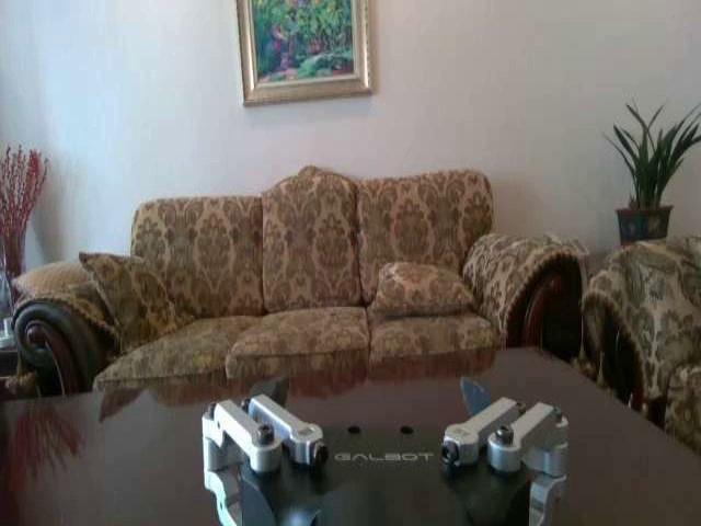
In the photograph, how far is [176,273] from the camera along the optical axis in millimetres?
1944

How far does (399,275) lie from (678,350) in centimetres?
96.3

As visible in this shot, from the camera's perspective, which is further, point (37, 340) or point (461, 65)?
point (461, 65)

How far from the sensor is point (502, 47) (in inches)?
84.52

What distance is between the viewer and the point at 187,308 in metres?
1.92

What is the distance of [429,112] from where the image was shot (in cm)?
218.6

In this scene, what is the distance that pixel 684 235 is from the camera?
2.22m

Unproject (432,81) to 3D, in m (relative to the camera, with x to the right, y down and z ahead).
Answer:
(0.479, -0.852, 2.172)

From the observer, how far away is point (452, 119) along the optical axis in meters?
2.19

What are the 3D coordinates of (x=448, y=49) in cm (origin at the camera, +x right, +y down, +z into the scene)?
(57.6, -99.1, 215.5)

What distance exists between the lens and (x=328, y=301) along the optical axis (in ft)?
6.27

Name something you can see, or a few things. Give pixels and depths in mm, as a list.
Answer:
- framed painting [306,47]: 2161 mm

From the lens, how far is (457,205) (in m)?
1.92

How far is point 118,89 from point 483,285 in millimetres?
2303

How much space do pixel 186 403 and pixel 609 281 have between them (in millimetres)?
1287

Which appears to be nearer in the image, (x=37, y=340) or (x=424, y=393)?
(x=424, y=393)

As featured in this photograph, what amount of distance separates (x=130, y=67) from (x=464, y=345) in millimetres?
2288

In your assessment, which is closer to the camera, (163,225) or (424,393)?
(424,393)
